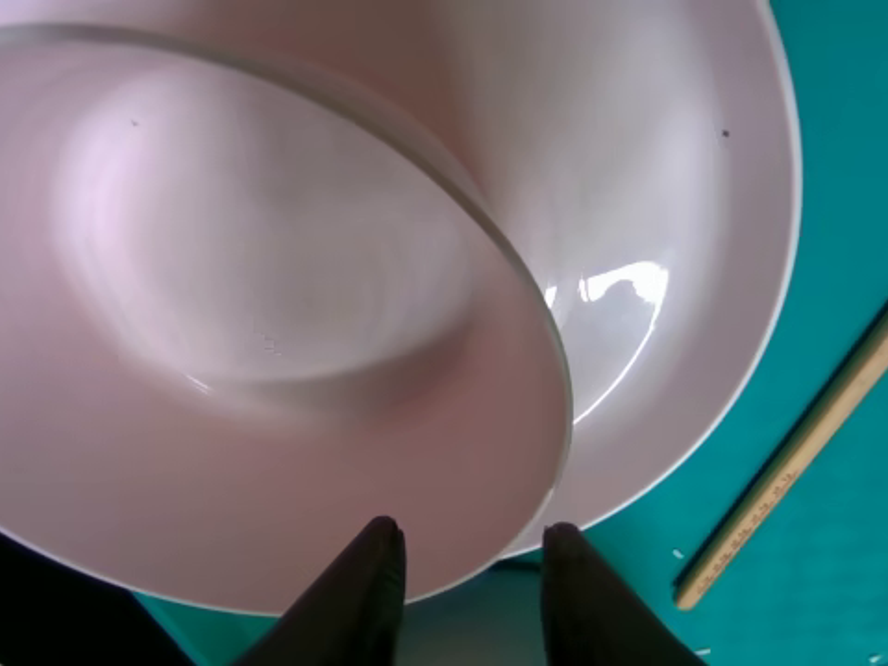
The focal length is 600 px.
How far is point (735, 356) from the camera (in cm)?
12.8
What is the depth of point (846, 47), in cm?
11.1
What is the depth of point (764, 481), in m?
0.178
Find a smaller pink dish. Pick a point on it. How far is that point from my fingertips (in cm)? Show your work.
Where the fingertips would meet: at (469, 547), depth ≈ 9.5 cm
Smaller pink dish: at (224, 354), depth ≈ 15.1 cm
Forward = object depth − fingertip depth = 15.1 − 9.5 = 5.6 cm
Right of the fingertips ≈ -6.2 cm
Down from the fingertips ≈ -2.9 cm
Straight-line distance = √(forward² + right² + down²) = √(5.6² + (-6.2)² + (-2.9)²) = 8.8 cm
